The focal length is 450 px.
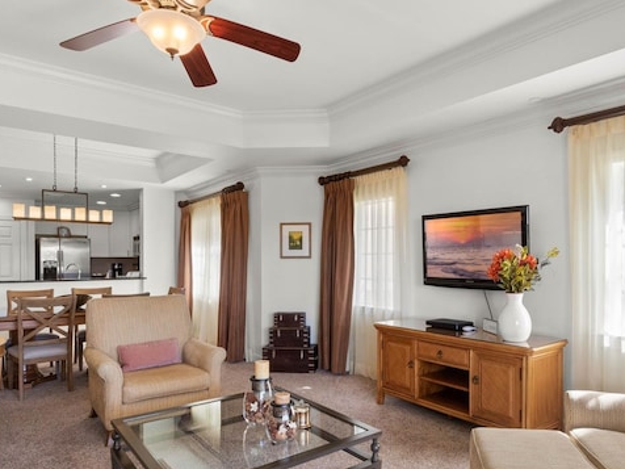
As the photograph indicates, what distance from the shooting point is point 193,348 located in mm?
3613

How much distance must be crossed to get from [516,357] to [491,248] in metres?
0.98

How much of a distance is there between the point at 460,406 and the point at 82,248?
25.9 feet

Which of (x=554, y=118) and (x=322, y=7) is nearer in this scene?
(x=322, y=7)

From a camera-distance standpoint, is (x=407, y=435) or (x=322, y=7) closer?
(x=322, y=7)

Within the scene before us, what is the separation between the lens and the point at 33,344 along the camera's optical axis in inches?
174

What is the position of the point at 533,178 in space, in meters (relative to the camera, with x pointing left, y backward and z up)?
(-1.68, -3.31, 0.43)

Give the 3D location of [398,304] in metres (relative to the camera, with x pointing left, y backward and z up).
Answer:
(-0.86, -4.41, -0.69)

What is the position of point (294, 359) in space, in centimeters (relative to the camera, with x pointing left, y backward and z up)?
(19, -498, -139)

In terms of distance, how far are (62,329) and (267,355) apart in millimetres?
2153

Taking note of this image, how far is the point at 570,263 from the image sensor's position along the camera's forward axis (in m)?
3.04

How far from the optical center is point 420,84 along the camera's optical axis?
3.47 m

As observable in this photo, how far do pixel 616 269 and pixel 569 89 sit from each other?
124cm

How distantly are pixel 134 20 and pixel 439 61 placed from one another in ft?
6.69

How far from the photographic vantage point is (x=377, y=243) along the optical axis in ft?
15.3

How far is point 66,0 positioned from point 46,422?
2.96m

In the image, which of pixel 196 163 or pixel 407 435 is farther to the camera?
pixel 196 163

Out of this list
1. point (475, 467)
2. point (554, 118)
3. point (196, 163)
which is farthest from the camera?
point (196, 163)

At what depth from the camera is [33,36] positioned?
3.07 m

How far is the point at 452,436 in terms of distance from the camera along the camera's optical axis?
10.1ft

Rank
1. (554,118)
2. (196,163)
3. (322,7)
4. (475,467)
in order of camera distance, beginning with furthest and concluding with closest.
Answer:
(196,163), (554,118), (322,7), (475,467)

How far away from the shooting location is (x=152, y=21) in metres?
2.10

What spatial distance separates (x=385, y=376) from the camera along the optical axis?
148 inches
